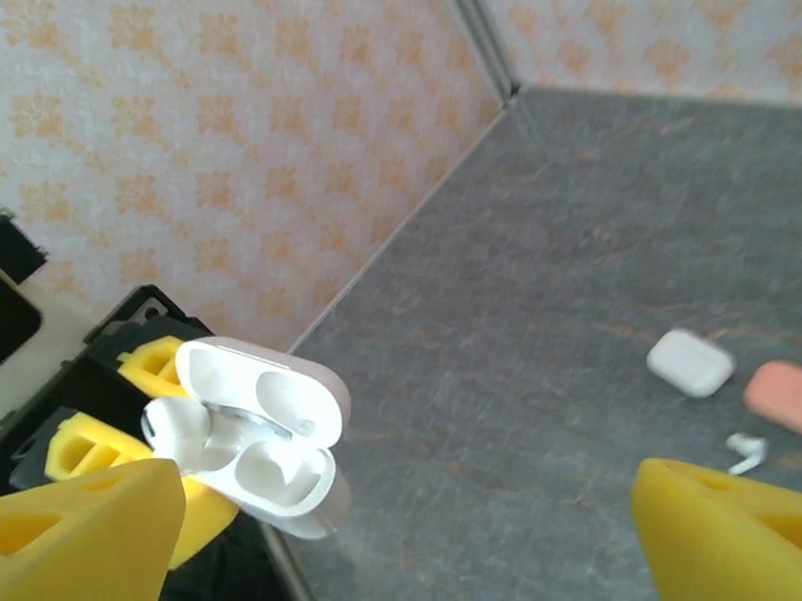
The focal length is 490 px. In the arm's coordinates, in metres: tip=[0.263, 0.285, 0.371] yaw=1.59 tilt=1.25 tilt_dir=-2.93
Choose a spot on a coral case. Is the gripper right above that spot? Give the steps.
Coral case: pixel (777, 392)
Spot straight below the gripper: below the picture
Gap right in the picture ~ 0.122 m
Gap up in the picture ~ 0.152 m
Picture right, in the arm's axes = (cos(yaw), sin(yaw)) = (cos(1.59), sin(1.59)) = (-0.019, 1.000)
Picture up, in the arm's axes = (-sin(yaw), cos(yaw)) = (-1.000, -0.019)
Move = gap right * picture right + gap up * picture up = 0.122 * (-0.019, 1.000) + 0.152 * (-1.000, -0.019) = (-0.154, 0.119) m
New position = tip + move = (0.263, 0.285) + (-0.154, 0.119) = (0.109, 0.404) m
Length of the move = sqrt((-0.154)**2 + 0.119**2) = 0.195 m
Lined up (within 0.02 m)? 0.195 >= 0.02, so no
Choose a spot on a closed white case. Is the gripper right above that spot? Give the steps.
Closed white case: pixel (689, 361)
Spot straight below the gripper: below the picture
Gap right in the picture ~ 0.078 m
Gap up in the picture ~ 0.195 m
Picture right, in the arm's axes = (cos(yaw), sin(yaw)) = (cos(1.59), sin(1.59)) = (-0.019, 1.000)
Picture up, in the arm's axes = (-sin(yaw), cos(yaw)) = (-1.000, -0.019)
Move = gap right * picture right + gap up * picture up = 0.078 * (-0.019, 1.000) + 0.195 * (-1.000, -0.019) = (-0.196, 0.074) m
New position = tip + move = (0.263, 0.285) + (-0.196, 0.074) = (0.067, 0.359) m
Length of the move = sqrt((-0.196)**2 + 0.074**2) = 0.210 m
Lined up (within 0.02 m)? 0.210 >= 0.02, so no
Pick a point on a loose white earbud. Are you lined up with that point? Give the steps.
Loose white earbud: pixel (748, 443)
Spot straight below the gripper: below the picture
Gap right in the picture ~ 0.090 m
Gap up in the picture ~ 0.123 m
Picture right, in the arm's axes = (cos(yaw), sin(yaw)) = (cos(1.59), sin(1.59)) = (-0.019, 1.000)
Picture up, in the arm's axes = (-sin(yaw), cos(yaw)) = (-1.000, -0.019)
Move = gap right * picture right + gap up * picture up = 0.090 * (-0.019, 1.000) + 0.123 * (-1.000, -0.019) = (-0.125, 0.088) m
New position = tip + move = (0.263, 0.285) + (-0.125, 0.088) = (0.138, 0.373) m
Length of the move = sqrt((-0.125)**2 + 0.088**2) = 0.153 m
Lined up (within 0.02 m)? 0.153 >= 0.02, so no
